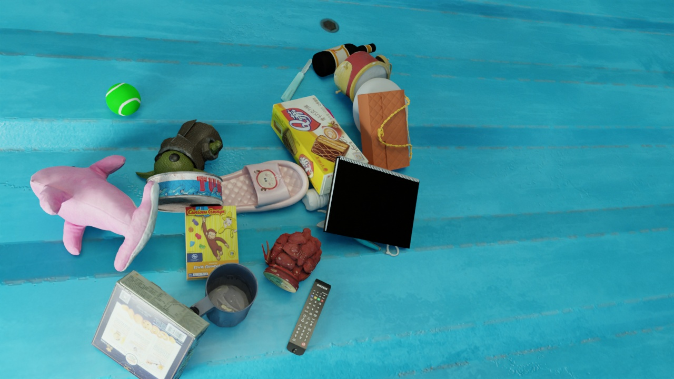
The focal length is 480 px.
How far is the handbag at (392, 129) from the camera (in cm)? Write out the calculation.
Endpoints: (381, 91), (388, 169)
Actual size ≈ 17.4 cm
Size in pixels = √((388 − 381)² + (169 − 91)²) = 78 px
Depth = focal length × actual size ÷ size in pixels = 480 × 17.4 ÷ 78 = 107.1 cm
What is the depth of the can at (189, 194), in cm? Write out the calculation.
Endpoints: (148, 180), (220, 177)
Actual size ≈ 12.9 cm
Size in pixels = √((220 − 148)² + (180 − 177)²) = 72 px
Depth = focal length × actual size ÷ size in pixels = 480 × 12.9 ÷ 72 = 86.0 cm
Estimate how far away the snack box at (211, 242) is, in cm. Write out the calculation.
Endpoints: (204, 206), (204, 278)
Actual size ≈ 13.1 cm
Size in pixels = 278 − 206 = 72 px
Depth = focal length × actual size ÷ size in pixels = 480 × 13.1 ÷ 72 = 87.3 cm
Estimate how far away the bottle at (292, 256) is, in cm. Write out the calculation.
Endpoints: (293, 232), (293, 292)
Actual size ≈ 11.1 cm
Size in pixels = 292 − 232 = 60 px
Depth = focal length × actual size ÷ size in pixels = 480 × 11.1 ÷ 60 = 88.8 cm
